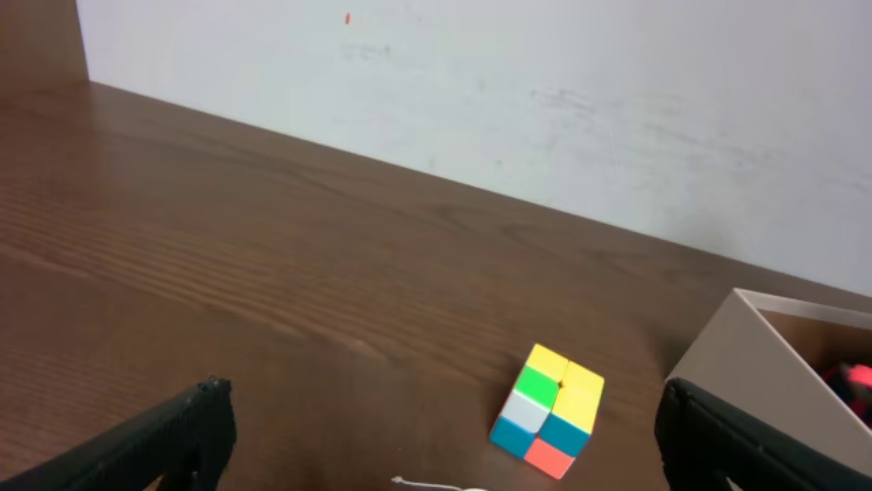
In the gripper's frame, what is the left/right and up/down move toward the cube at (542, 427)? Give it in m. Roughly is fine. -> right 0.06, down 0.14
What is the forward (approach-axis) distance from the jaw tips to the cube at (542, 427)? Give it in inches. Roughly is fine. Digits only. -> 5
